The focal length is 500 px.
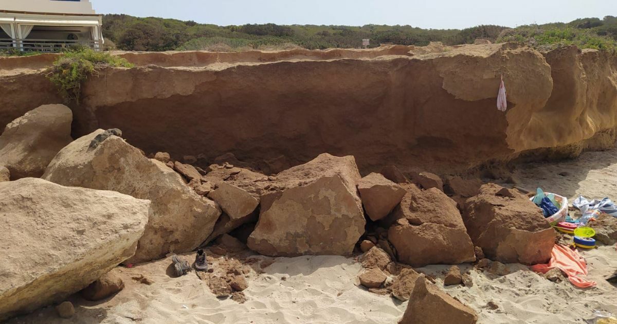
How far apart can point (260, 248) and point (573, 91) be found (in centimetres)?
448

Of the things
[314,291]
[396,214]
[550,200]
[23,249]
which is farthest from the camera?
[550,200]

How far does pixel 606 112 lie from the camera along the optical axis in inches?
293

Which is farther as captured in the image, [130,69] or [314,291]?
[130,69]

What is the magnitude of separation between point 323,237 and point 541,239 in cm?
180

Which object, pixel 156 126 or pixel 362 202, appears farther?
pixel 156 126

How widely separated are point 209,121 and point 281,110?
80 cm

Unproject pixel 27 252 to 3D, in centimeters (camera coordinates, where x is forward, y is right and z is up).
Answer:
(279, -156, -50)

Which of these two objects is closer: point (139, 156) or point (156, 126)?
point (139, 156)

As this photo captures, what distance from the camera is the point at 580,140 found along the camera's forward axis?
6.56 m

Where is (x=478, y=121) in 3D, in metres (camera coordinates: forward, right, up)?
(5.61, 1.90, 0.46)

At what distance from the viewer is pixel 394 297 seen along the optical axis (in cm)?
352

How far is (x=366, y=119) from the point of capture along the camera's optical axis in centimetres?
564

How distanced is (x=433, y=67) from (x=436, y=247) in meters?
2.33

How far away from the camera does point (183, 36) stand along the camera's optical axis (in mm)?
21391

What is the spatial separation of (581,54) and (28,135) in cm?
670

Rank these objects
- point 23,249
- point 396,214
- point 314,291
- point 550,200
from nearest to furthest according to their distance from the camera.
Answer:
point 23,249 → point 314,291 → point 396,214 → point 550,200

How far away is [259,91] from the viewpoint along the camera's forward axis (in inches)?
216

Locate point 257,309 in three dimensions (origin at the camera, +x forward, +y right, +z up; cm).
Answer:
(341, -35, -101)

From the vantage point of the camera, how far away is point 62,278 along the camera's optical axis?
3.00 meters

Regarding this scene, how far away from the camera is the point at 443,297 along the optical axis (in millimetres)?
3045

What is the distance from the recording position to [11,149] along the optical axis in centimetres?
491

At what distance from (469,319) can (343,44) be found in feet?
60.3
